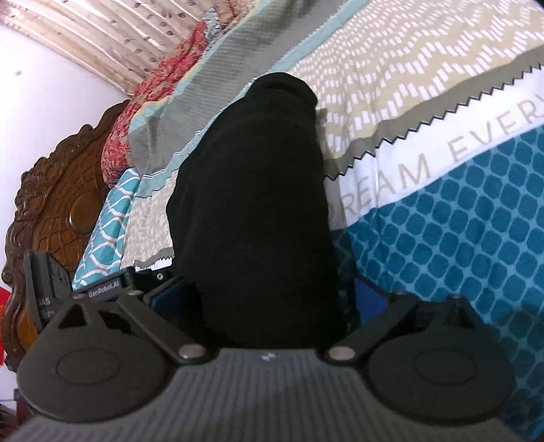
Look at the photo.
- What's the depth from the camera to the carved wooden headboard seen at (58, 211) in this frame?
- Its depth is about 0.896 meters.
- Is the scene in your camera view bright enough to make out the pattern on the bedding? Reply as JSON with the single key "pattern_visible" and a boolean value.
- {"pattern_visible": true}
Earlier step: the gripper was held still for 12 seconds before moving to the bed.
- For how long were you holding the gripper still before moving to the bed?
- 12 seconds
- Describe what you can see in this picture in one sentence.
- A dark, crumpled bundle that looks like fabric sits at the black gripper on a bed with a patterned, stitched cover, with a carved wooden headboard at the left.
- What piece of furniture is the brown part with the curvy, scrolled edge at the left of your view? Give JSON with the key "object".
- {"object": "headboard"}
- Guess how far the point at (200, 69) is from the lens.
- The point at (200, 69) sits about 0.610 meters away.
